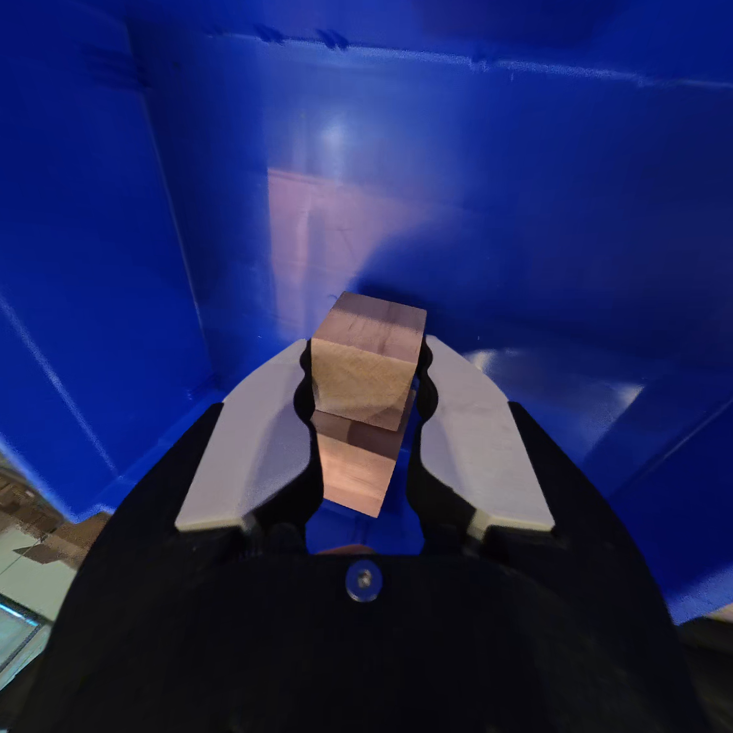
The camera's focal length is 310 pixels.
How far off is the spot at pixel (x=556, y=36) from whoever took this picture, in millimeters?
86 millimeters
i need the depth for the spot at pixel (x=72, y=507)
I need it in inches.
6.0 inches
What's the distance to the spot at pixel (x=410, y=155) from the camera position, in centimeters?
11.2 centimeters
